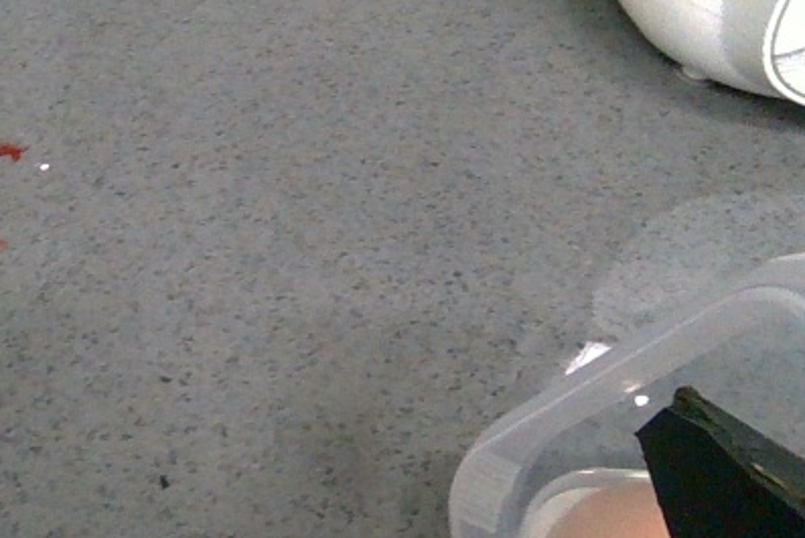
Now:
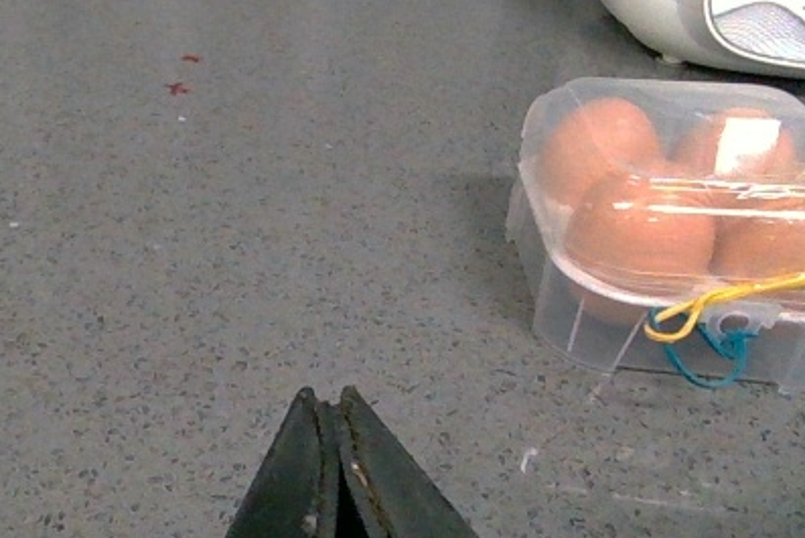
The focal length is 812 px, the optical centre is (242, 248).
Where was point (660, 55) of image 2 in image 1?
[678, 67]
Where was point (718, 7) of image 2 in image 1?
[784, 46]
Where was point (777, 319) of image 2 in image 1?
out of view
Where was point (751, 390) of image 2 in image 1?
out of view
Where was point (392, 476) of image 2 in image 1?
on the gripper
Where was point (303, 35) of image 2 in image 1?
[177, 67]
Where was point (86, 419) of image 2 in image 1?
out of view
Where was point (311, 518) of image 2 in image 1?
on the gripper
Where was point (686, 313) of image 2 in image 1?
out of view
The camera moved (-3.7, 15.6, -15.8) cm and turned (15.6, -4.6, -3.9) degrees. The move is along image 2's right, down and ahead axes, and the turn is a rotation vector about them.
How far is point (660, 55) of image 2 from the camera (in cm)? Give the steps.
In image 1: (678, 67)
Lens distortion: small
Without the rotation = (678, 67) rotated by (-15.6, 4.6, 3.9) degrees = (761, 321)
Shift in y = 321 − 55 = 266 px
Pixels from centre = 321 − 248 = 73 px
Depth = (focal length × move down − pixels from centre × move ahead) ÷ shift = (812 × 15.6 − 73 × (-15.8)) ÷ 266 = (12667.2 − (-1153.4)) ÷ 266 = 13820.6 ÷ 266 = 52.0 cm
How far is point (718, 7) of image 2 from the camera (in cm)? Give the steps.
In image 1: (784, 46)
Lens distortion: small
Without the rotation = (784, 46) rotated by (-15.6, 4.6, 3.9) degrees = (874, 306)
Shift in y = 306 − 7 = 299 px
Pixels from centre = 306 − 248 = 58 px
Depth = (focal length × move down − pixels from centre × move ahead) ÷ shift = (812 × 15.6 − 58 × (-15.8)) ÷ 299 = (12667.2 − (-916.4)) ÷ 299 = 13583.6 ÷ 299 = 45.4 cm
